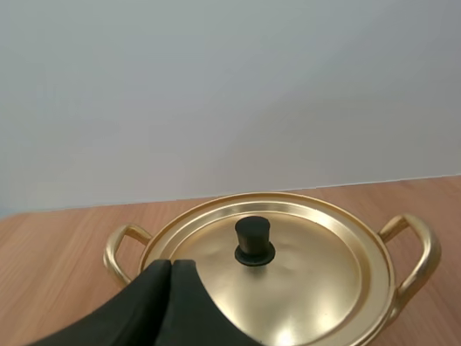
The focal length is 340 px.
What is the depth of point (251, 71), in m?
0.36
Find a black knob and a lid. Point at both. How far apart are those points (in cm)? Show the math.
Black knob: at (255, 250), depth ≈ 21.9 cm
Lid: at (298, 273), depth ≈ 21.2 cm
Difference in the image plane ≈ 2.9 cm
Depth difference = 21.9 - 21.2 = 0.7 cm
Distance = √(difference in the image plane² + depth difference²) = √(2.9² + 0.7²) = 3.0 cm
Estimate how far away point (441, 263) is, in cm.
29.2
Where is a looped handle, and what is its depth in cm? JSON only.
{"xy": [129, 230], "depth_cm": 25.1}
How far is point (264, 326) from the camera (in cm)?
18.3
